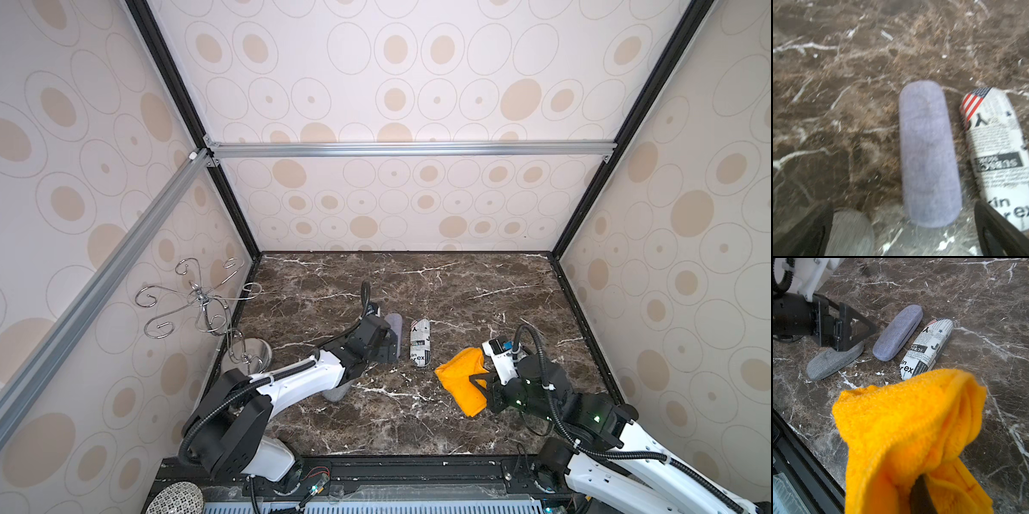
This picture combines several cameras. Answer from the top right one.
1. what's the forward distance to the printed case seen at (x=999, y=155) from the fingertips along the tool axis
about 2.7 inches
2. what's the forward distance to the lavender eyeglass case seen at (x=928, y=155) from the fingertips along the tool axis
about 2.5 inches
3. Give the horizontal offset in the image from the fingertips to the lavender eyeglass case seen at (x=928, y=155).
right 1.1 inches
